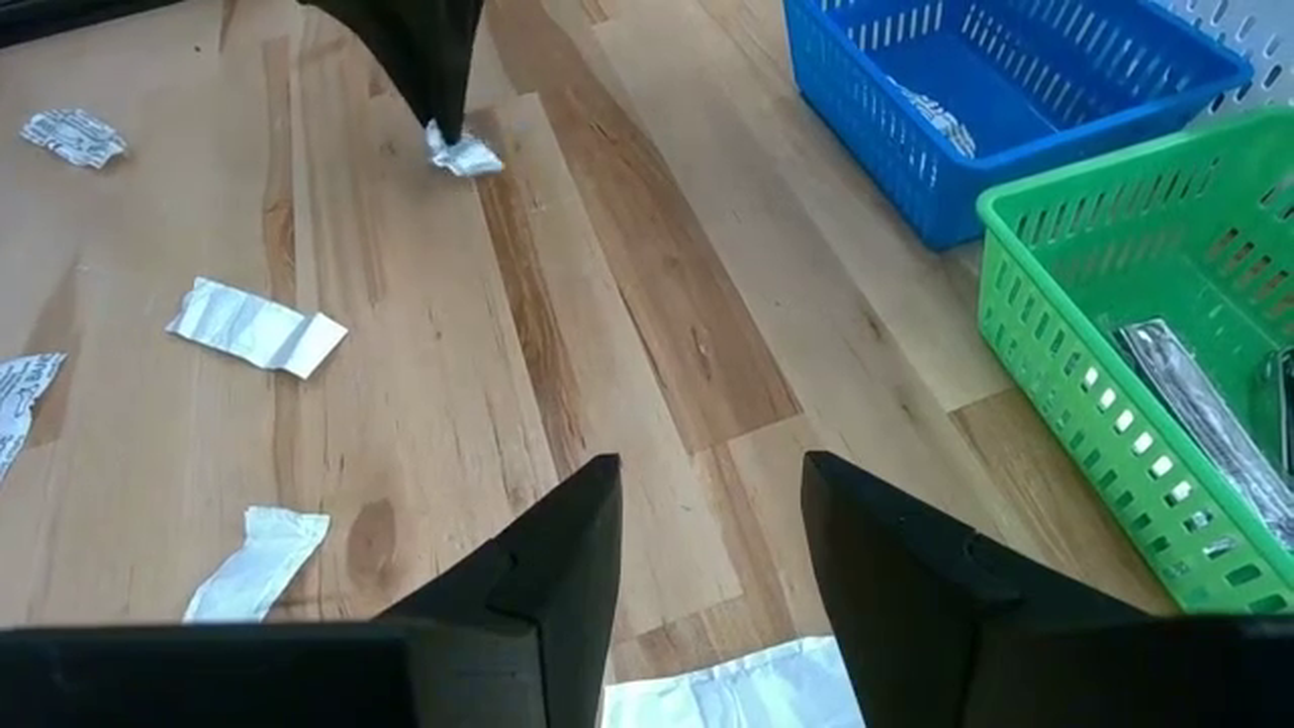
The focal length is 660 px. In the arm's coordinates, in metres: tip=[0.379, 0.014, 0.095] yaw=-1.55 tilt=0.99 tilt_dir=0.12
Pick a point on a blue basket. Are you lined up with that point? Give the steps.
Blue basket: pixel (1066, 77)
Going straight down, the gripper lands at: (749, 631)
Offset right in the picture: about 0.155 m
Offset up in the picture: about 0.216 m
Picture right, in the arm's axes = (cos(yaw), sin(yaw)) = (cos(-1.55), sin(-1.55)) = (0.021, -1.000)
Picture up, in the arm's axes = (-sin(yaw), cos(yaw)) = (1.000, 0.021)
Move = offset right * picture right + offset up * picture up = 0.155 * (0.021, -1.000) + 0.216 * (1.000, 0.021) = (0.219, -0.150) m
New position = tip + move = (0.379, 0.014) + (0.219, -0.150) = (0.598, -0.136) m
Distance to move = sqrt(0.219^2 + (-0.150)^2) = 0.265 m
Lined up (within 0.02 m)? 0.265 >= 0.02, so no
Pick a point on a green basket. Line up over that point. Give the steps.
Green basket: pixel (1139, 235)
Going straight down, the gripper lands at: (749, 631)
Offset right in the picture: about 0.148 m
Offset up in the picture: about 0.122 m
Picture right, in the arm's axes = (cos(yaw), sin(yaw)) = (cos(-1.55), sin(-1.55)) = (0.021, -1.000)
Picture up, in the arm's axes = (-sin(yaw), cos(yaw)) = (1.000, 0.021)
Move = offset right * picture right + offset up * picture up = 0.148 * (0.021, -1.000) + 0.122 * (1.000, 0.021) = (0.125, -0.145) m
New position = tip + move = (0.379, 0.014) + (0.125, -0.145) = (0.504, -0.131) m
Distance to move = sqrt(0.125^2 + (-0.145)^2) = 0.191 m
Lined up to begin with (within 0.02 m)? 0.191 >= 0.02, so no
